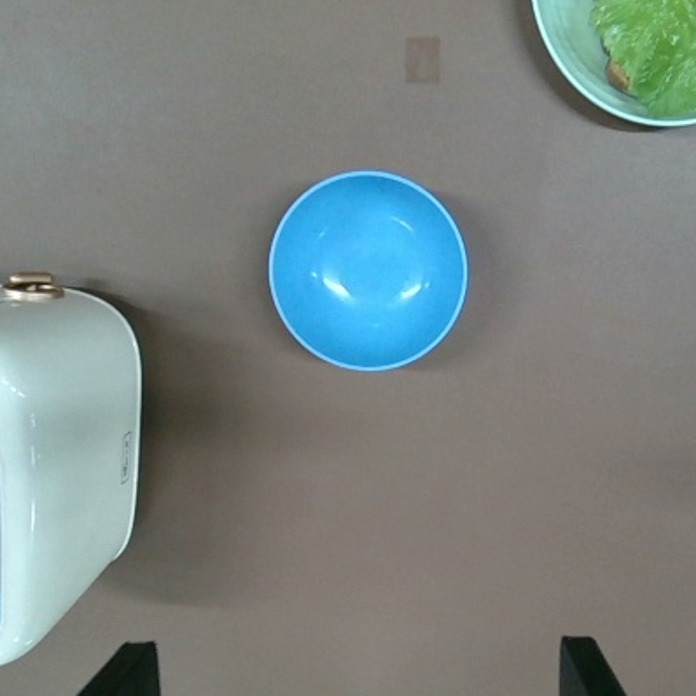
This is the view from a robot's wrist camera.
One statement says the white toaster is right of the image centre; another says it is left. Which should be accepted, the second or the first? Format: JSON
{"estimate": "the second"}

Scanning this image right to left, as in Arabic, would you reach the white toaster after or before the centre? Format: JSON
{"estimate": "after"}

